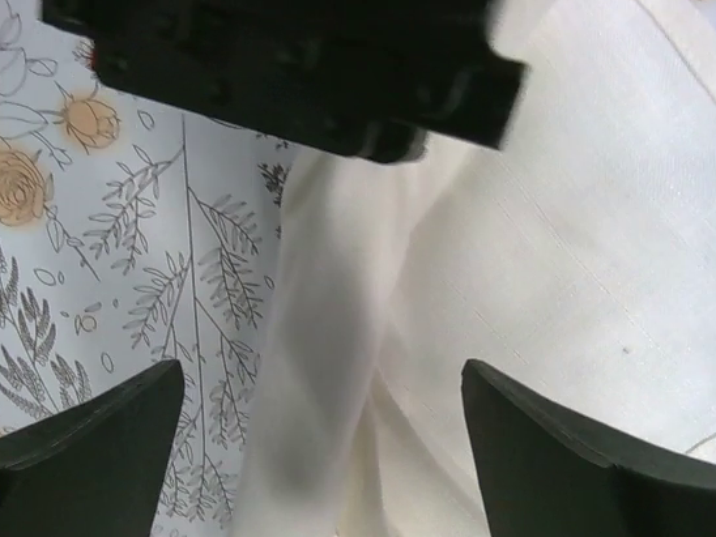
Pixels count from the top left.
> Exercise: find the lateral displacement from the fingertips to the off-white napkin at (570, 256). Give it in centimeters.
Just about 8.7 cm to the right.
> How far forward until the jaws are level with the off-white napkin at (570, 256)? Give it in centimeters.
The off-white napkin at (570, 256): 4.7 cm.
